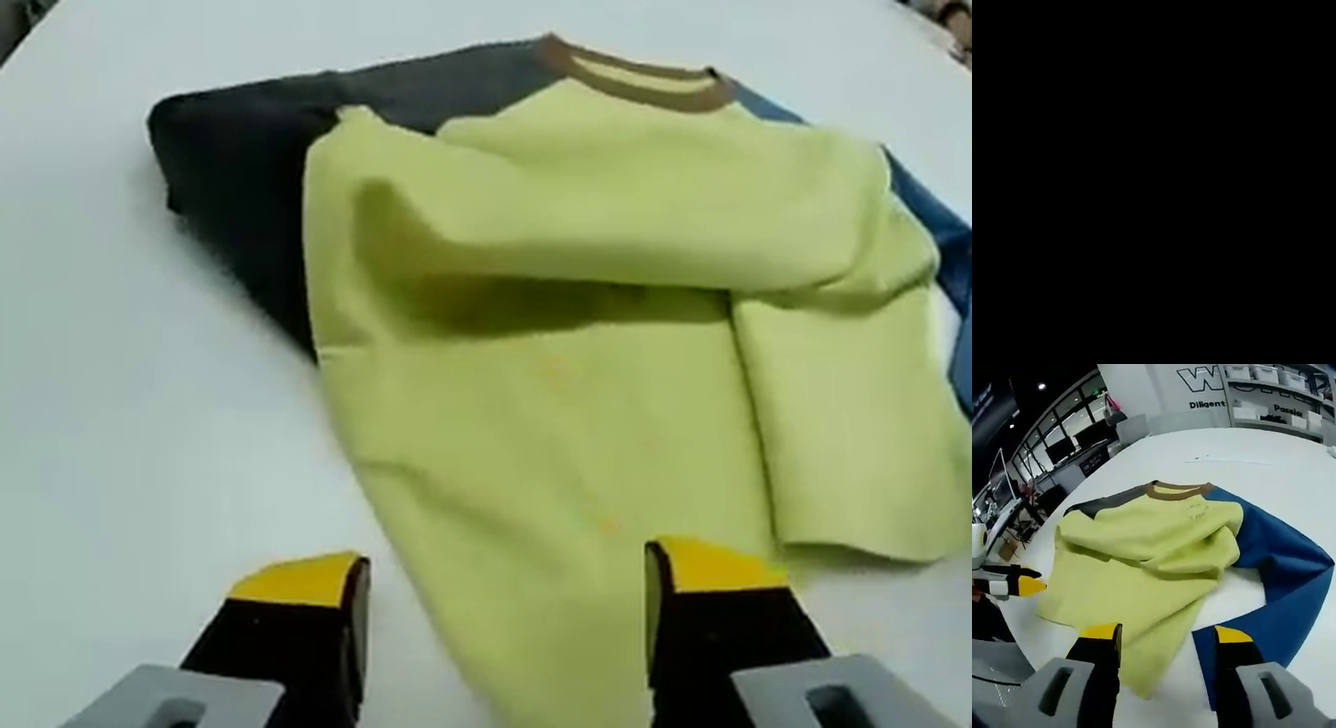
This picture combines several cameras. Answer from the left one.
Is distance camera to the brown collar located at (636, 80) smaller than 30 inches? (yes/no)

yes

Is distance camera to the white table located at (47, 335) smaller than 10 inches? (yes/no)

yes

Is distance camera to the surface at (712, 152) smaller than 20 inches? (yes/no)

yes

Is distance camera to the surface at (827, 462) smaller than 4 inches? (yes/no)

no

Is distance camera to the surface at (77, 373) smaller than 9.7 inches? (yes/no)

yes

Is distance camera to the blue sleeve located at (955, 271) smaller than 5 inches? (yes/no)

no

